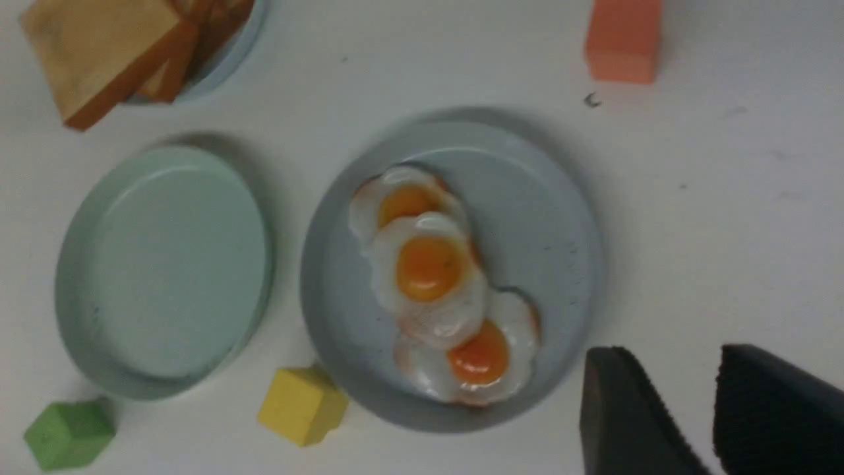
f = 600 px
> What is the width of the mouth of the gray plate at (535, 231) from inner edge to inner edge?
about 174 mm
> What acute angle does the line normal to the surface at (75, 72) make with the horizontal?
about 88 degrees
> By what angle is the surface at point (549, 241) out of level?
about 1 degree
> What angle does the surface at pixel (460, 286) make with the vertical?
about 75 degrees
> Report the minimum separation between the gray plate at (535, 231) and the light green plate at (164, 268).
about 21 mm
